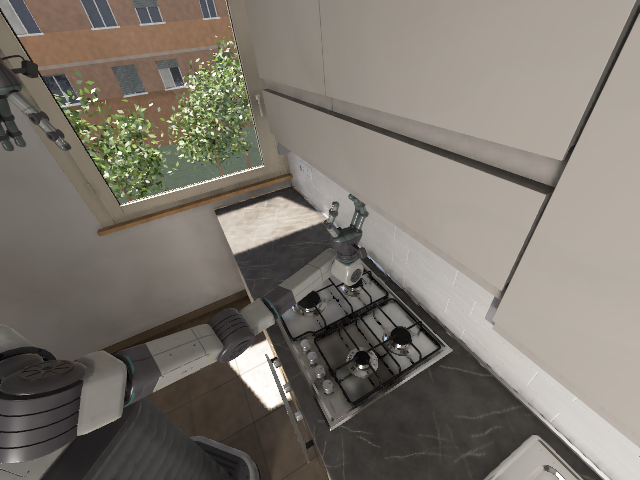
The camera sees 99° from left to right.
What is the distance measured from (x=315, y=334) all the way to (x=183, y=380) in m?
1.39

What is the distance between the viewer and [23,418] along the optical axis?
0.36 m

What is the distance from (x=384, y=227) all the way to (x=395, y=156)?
0.75 m

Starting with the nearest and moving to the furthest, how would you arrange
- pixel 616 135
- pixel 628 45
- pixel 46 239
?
pixel 628 45, pixel 616 135, pixel 46 239

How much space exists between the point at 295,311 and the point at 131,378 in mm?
724

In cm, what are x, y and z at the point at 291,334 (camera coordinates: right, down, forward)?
(-11.1, 36.9, 107.7)

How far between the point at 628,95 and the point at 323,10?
0.46 meters

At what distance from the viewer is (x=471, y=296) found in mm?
872

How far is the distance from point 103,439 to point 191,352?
1.069 ft

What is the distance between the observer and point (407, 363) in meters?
0.95

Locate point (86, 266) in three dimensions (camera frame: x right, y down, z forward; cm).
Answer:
(-146.2, 16.6, 172.6)

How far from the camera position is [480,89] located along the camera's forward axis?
0.960 ft

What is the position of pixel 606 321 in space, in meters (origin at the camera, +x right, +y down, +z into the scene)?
(0.275, 0.078, 0.265)

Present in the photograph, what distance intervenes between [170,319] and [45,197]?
1.18 metres

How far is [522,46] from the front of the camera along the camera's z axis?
0.25 meters

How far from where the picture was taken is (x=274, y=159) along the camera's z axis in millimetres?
1927

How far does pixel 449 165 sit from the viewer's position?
362 millimetres

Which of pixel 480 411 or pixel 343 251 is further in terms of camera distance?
pixel 480 411

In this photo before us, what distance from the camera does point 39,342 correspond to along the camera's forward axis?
183.1 cm

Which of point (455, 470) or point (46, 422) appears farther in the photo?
point (455, 470)

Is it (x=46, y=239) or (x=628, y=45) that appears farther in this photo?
(x=46, y=239)

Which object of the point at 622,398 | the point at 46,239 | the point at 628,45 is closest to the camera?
the point at 628,45

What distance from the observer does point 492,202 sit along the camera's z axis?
32.6 centimetres
